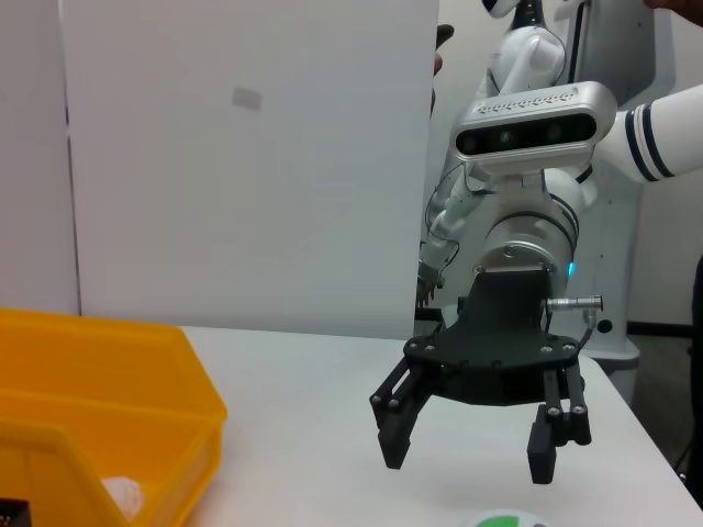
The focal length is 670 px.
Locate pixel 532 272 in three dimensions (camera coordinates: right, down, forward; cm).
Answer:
(11.9, 0.4, 42.5)

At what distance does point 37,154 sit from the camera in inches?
27.16

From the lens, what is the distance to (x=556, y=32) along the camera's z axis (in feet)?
6.56

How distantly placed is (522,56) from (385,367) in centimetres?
135.4

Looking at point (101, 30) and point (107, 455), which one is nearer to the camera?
point (107, 455)

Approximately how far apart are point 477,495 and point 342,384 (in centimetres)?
19.9

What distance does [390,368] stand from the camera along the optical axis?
27.56 inches

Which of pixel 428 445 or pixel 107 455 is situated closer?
pixel 107 455

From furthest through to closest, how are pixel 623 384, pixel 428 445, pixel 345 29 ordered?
pixel 623 384
pixel 345 29
pixel 428 445

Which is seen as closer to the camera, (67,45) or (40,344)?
(40,344)

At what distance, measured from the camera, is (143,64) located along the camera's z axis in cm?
72.1

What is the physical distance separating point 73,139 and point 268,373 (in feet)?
1.12

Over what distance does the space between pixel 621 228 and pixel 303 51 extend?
1548 millimetres

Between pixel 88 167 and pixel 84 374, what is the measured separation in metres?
0.36

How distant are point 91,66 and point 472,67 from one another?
6.159 feet

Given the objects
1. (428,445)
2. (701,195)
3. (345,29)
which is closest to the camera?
(428,445)

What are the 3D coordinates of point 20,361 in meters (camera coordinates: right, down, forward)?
(-0.230, 0.068, 0.480)

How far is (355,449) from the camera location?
0.55 m

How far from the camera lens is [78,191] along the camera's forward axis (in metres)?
0.77

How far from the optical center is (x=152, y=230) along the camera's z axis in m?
0.78

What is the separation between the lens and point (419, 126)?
0.74 metres

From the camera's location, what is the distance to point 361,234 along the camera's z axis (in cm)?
78.0

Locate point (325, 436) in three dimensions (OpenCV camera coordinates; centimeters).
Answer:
(-1.6, 14.3, 56.4)
